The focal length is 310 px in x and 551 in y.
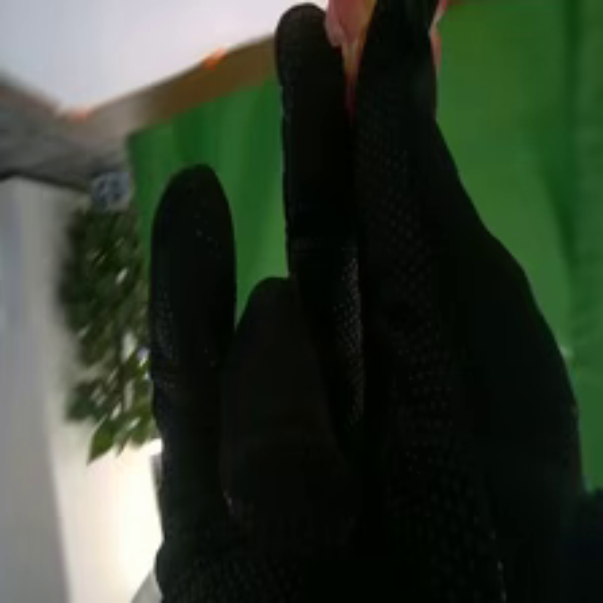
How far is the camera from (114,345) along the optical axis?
268.2 cm

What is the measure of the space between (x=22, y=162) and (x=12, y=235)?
0.316m

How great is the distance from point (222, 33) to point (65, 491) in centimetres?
299.9

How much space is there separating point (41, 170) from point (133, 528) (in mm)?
1995

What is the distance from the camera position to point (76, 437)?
254.6 cm

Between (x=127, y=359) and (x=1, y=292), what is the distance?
87.4cm

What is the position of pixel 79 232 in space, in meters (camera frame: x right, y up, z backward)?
(-1.998, 0.334, -2.677)

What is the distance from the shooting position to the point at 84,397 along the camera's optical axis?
263.0cm

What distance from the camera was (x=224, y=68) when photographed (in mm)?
326

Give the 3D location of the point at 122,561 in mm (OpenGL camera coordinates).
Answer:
(-1729, -1398, -2864)

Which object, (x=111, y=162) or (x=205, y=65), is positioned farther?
(x=111, y=162)

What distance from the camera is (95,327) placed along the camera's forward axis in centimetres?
262.6

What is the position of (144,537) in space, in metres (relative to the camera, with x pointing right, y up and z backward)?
(-1.668, -1.388, -3.137)

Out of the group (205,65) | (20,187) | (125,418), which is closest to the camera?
(205,65)

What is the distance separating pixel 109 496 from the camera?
2781mm

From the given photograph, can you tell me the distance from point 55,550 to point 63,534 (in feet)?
0.233

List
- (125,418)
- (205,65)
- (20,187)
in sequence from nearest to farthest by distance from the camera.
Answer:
(205,65) → (20,187) → (125,418)

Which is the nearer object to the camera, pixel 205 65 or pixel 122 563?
pixel 205 65

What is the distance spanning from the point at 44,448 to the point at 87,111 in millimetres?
2746

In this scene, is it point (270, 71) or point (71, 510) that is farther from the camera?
point (71, 510)

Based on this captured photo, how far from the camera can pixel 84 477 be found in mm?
2576

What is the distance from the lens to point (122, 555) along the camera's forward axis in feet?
9.411

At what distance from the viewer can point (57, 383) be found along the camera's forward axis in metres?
2.437
